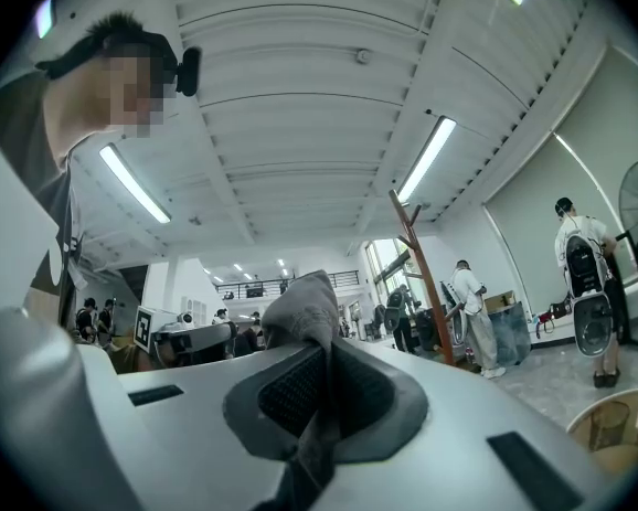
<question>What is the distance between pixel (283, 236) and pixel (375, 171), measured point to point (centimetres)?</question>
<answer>185.5</answer>
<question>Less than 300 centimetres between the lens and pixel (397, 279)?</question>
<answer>Nope</answer>
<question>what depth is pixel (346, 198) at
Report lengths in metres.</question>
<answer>2.353</answer>
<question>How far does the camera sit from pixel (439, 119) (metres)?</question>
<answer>1.028</answer>
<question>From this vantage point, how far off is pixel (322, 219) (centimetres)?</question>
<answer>279.5</answer>
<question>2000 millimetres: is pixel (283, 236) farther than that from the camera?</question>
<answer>Yep</answer>
